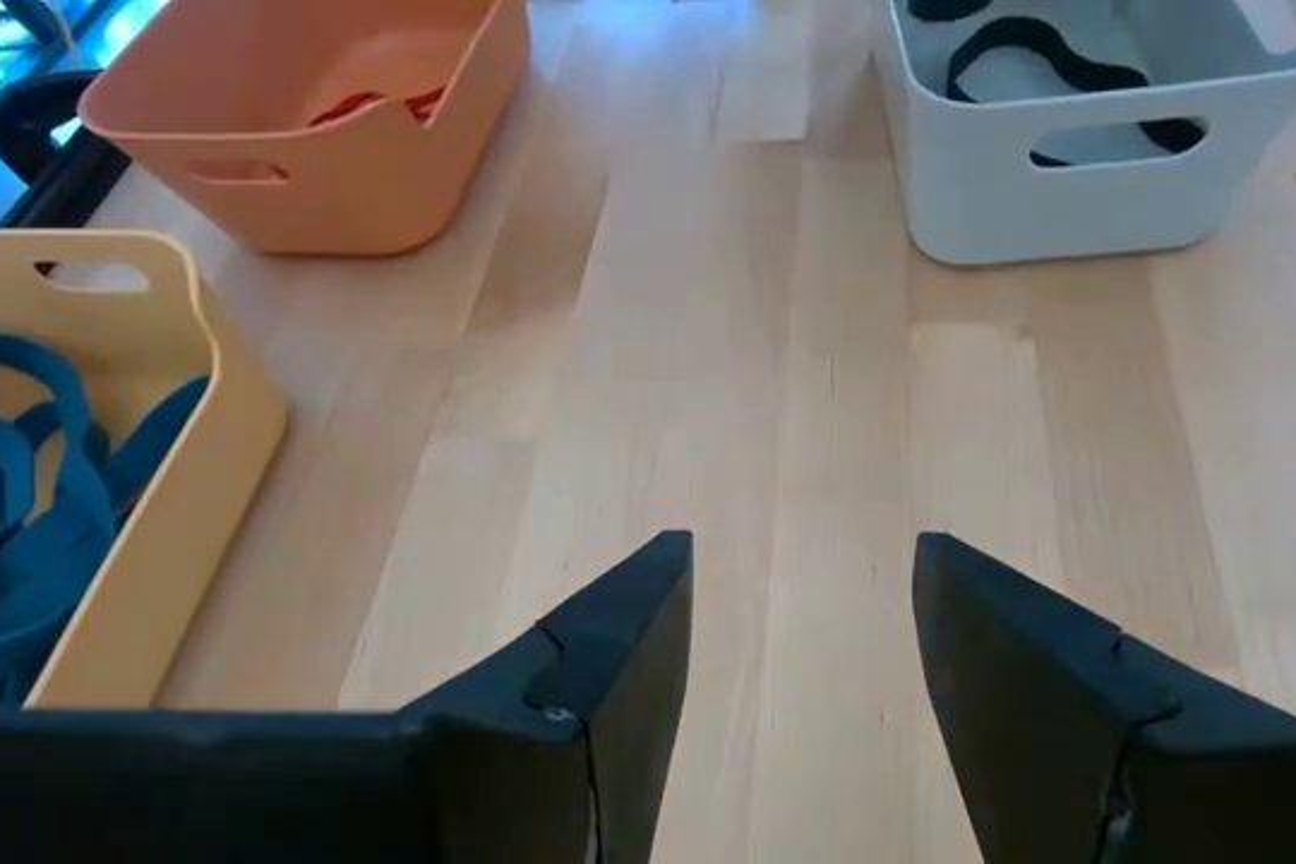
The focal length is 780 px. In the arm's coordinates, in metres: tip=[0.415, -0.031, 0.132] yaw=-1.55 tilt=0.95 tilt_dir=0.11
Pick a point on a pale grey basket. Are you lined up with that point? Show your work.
Pale grey basket: pixel (1138, 200)
Where the gripper would land if lowered vertically: (829, 776)
Error right in the picture ~ 0.128 m
Error up in the picture ~ 0.188 m
Picture right, in the arm's axes = (cos(yaw), sin(yaw)) = (cos(-1.55), sin(-1.55)) = (0.021, -1.000)
Picture up, in the arm's axes = (-sin(yaw), cos(yaw)) = (1.000, 0.021)
Move = error right * picture right + error up * picture up = 0.128 * (0.021, -1.000) + 0.188 * (1.000, 0.021) = (0.191, -0.124) m
Goal = tip + move = (0.415, -0.031) + (0.191, -0.124) = (0.606, -0.155) m
Distance to move = sqrt(0.191**2 + (-0.124)**2) = 0.228 m
Lined up (within 0.02 m)? 0.228 >= 0.02, so no
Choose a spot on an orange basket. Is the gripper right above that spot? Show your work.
Orange basket: pixel (270, 94)
Where the gripper would land if lowered vertically: (829, 776)
Error right in the picture ~ -0.271 m
Error up in the picture ~ 0.338 m
Picture right, in the arm's axes = (cos(yaw), sin(yaw)) = (cos(-1.55), sin(-1.55)) = (0.021, -1.000)
Picture up, in the arm's axes = (-sin(yaw), cos(yaw)) = (1.000, 0.021)
Move = error right * picture right + error up * picture up = -0.271 * (0.021, -1.000) + 0.338 * (1.000, 0.021) = (0.332, 0.278) m
Goal = tip + move = (0.415, -0.031) + (0.332, 0.278) = (0.747, 0.247) m
Distance to move = sqrt(0.332**2 + 0.278**2) = 0.433 m
Lined up (within 0.02 m)? 0.433 >= 0.02, so no
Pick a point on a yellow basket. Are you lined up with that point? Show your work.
Yellow basket: pixel (152, 337)
Where the gripper would land if lowered vertically: (829, 776)
Error right in the picture ~ -0.259 m
Error up in the picture ~ 0.163 m
Picture right, in the arm's axes = (cos(yaw), sin(yaw)) = (cos(-1.55), sin(-1.55)) = (0.021, -1.000)
Picture up, in the arm's axes = (-sin(yaw), cos(yaw)) = (1.000, 0.021)
Move = error right * picture right + error up * picture up = -0.259 * (0.021, -1.000) + 0.163 * (1.000, 0.021) = (0.158, 0.262) m
Goal = tip + move = (0.415, -0.031) + (0.158, 0.262) = (0.573, 0.231) m
Distance to move = sqrt(0.158**2 + 0.262**2) = 0.306 m
Lined up (within 0.02 m)? 0.306 >= 0.02, so no
